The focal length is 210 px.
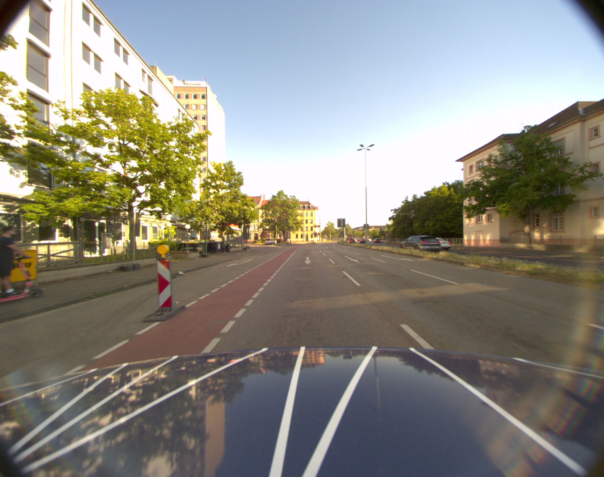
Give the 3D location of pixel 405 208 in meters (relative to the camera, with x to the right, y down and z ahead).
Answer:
(23.60, -7.44, 48.88)

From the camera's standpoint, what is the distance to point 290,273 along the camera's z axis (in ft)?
33.7

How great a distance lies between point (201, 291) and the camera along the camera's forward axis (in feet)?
23.6

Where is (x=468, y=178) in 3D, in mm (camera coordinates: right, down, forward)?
(23545, -8860, 30294)

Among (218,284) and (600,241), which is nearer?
(218,284)

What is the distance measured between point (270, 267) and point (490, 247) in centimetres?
2888

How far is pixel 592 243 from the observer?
2014 cm

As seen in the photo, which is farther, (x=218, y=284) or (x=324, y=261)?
(x=324, y=261)

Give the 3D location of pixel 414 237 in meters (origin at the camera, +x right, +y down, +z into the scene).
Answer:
(31.53, -0.95, 60.20)

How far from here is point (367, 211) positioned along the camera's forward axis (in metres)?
30.2

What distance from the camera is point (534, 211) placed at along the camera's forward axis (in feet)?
81.5

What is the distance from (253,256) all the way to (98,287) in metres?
14.1

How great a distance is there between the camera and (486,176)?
2276 centimetres

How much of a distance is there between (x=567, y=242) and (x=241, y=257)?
109 feet

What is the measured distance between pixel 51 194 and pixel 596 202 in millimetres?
42894

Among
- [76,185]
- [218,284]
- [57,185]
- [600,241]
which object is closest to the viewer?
[218,284]

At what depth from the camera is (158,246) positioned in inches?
672

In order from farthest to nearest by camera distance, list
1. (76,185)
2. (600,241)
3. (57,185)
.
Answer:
(600,241) > (76,185) > (57,185)

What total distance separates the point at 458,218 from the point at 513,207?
16169mm

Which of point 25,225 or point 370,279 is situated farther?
point 25,225

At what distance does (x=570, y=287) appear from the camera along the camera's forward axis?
20.2ft

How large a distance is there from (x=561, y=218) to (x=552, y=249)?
5957mm

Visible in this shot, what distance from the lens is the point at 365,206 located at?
3019cm
